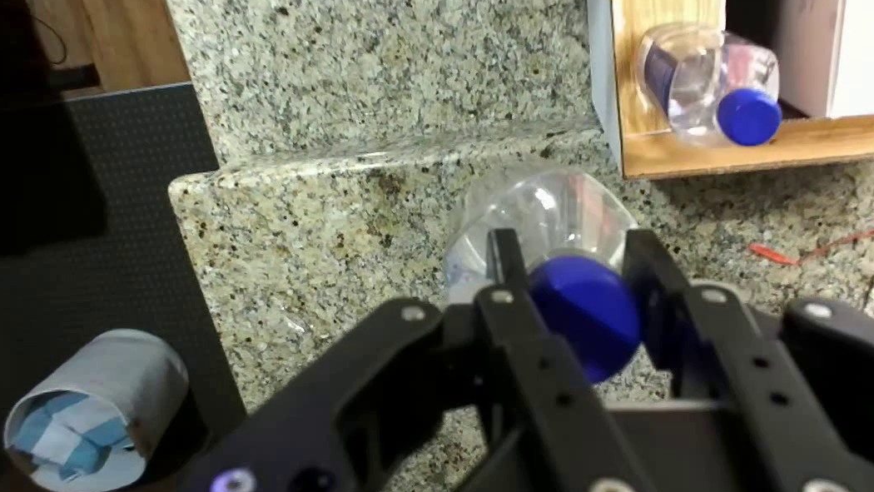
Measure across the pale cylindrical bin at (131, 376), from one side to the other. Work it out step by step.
Actual size ≈ 35.4 cm
Opposite edges: (60, 366), (146, 470)
Size in the image = sqrt((146 - 60)^2 + (470 - 366)^2) = 135 px
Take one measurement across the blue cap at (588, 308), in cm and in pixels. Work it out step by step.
Actual size ≈ 3.1 cm
Opposite edges: (551, 258), (629, 362)
Size in the image = sqrt((629 - 551)^2 + (362 - 258)^2) = 130 px
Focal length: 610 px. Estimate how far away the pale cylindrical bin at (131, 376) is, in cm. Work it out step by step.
Distance = focal length * actual size / size in the image = 610 * 35.4 / 135 = 160.0 cm
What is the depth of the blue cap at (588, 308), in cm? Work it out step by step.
Distance = focal length * actual size / size in the image = 610 * 3.1 / 130 = 14.5 cm
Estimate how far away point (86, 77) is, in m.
1.541
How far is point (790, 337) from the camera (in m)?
0.120
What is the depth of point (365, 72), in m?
0.689
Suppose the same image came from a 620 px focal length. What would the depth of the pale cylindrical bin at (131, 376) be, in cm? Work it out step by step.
Distance = focal length * actual size / size in the image = 620 * 35.4 / 135 = 162.6 cm
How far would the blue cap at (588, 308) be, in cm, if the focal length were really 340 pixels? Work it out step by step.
Distance = focal length * actual size / size in the image = 340 * 3.1 / 130 = 8.1 cm
